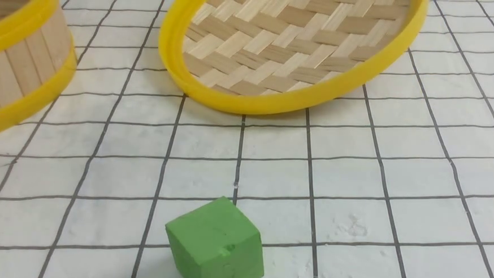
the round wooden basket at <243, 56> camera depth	17.0 in.
